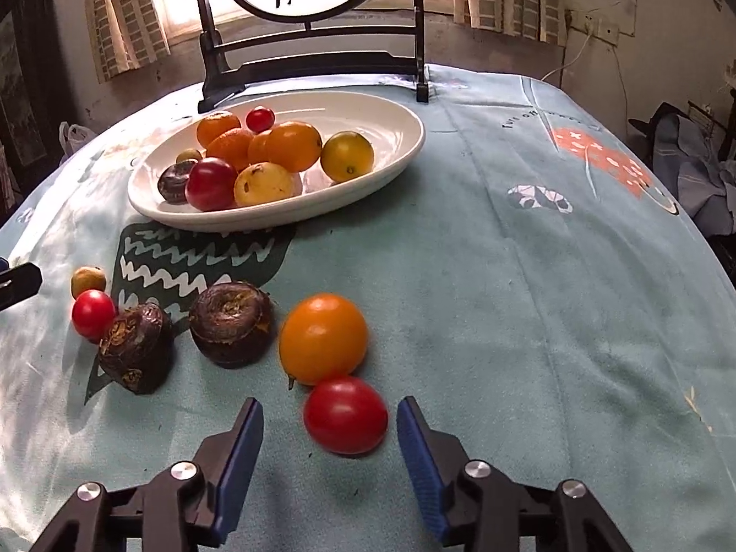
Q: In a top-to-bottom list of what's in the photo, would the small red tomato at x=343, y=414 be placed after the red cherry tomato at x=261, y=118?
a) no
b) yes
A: b
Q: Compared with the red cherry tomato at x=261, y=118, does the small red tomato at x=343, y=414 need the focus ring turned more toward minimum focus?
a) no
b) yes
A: b
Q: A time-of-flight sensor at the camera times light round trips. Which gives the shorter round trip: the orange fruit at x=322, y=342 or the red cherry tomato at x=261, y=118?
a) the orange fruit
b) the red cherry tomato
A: a
